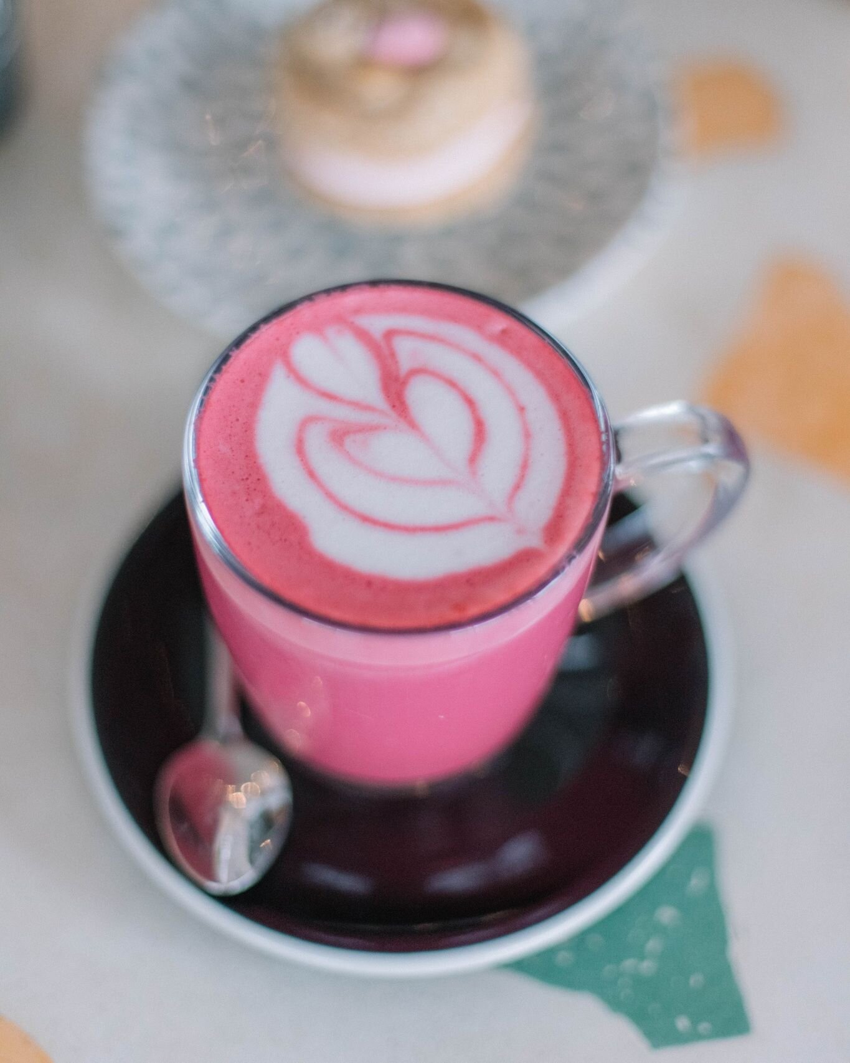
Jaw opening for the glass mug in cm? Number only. 10.1
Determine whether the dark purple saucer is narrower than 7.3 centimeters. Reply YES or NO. NO
